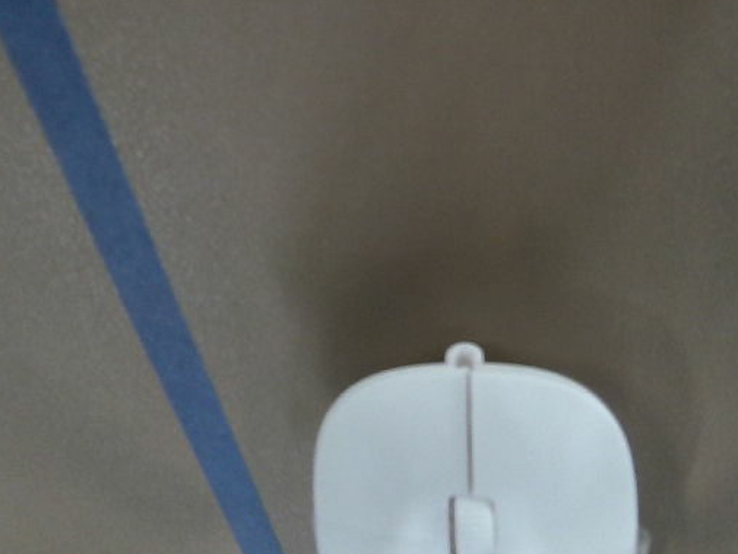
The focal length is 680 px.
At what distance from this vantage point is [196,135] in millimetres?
108

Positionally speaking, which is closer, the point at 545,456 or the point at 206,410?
the point at 545,456

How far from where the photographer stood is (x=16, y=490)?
0.165m

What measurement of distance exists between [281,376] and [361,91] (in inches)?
2.42

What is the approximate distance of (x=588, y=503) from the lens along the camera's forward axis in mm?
122

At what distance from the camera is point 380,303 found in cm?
12.4

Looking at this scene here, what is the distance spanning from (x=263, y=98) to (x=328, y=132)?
0.011 meters

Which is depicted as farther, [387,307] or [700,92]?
[387,307]

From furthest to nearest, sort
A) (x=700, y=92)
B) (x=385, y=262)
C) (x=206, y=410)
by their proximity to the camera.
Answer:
1. (x=206, y=410)
2. (x=385, y=262)
3. (x=700, y=92)

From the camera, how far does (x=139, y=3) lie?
0.318 feet

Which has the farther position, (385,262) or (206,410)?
(206,410)

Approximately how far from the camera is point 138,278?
0.126 meters

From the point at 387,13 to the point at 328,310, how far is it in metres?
0.055

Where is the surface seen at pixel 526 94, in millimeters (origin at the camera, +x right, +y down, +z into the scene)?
(23, -27, 98)

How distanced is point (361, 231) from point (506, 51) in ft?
0.124

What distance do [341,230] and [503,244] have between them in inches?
1.09

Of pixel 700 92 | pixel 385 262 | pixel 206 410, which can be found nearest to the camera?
pixel 700 92

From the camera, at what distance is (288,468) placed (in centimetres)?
15.2

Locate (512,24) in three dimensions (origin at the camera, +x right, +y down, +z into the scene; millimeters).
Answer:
(20, -35, 93)

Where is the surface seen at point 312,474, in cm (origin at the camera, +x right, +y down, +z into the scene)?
(-1.3, 4.4, 15.3)

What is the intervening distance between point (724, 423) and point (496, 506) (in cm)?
5.0

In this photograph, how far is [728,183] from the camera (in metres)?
0.103

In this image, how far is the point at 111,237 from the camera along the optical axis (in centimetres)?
12.1
